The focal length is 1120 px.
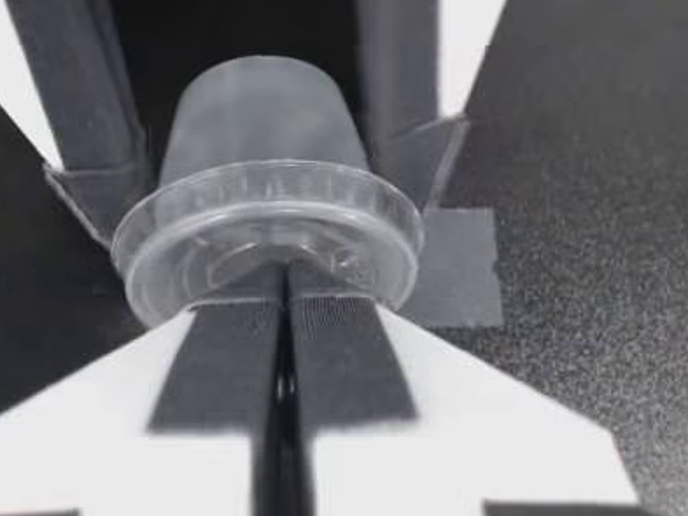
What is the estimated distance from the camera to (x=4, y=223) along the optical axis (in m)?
0.176

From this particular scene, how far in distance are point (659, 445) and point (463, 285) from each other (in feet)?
0.137

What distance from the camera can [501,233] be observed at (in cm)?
19.0

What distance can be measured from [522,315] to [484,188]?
0.023 m

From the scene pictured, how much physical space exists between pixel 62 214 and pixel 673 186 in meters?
0.104

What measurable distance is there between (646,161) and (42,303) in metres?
0.105

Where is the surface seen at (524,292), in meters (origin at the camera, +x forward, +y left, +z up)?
(0.189, -0.030, -0.006)

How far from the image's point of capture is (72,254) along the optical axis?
17.7 cm

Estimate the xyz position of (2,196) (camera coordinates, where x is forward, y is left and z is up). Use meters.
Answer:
(0.177, 0.055, 0.010)

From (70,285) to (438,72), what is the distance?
0.073m

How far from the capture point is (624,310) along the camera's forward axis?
0.191 meters

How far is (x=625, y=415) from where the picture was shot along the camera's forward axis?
0.618 ft

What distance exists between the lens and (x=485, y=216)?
0.190m

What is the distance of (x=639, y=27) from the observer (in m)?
0.201

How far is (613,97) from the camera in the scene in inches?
7.78

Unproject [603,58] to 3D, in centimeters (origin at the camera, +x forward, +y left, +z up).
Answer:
(19.9, -4.6, 3.5)

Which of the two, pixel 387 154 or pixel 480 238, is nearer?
pixel 387 154

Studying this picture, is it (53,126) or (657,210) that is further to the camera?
(657,210)

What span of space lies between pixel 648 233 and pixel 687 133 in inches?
0.78

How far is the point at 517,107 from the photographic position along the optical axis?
194 mm
